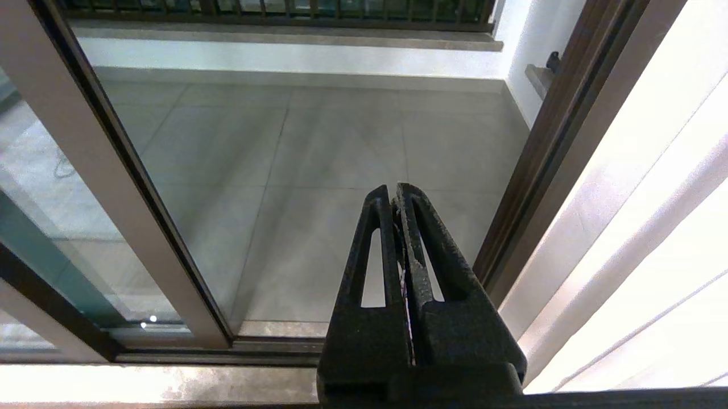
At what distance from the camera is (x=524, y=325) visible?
70.0 cm

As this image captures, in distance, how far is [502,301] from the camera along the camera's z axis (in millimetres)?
753

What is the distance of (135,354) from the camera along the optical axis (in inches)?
48.15

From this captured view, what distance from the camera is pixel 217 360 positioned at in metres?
1.193

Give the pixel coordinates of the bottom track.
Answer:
(272, 346)
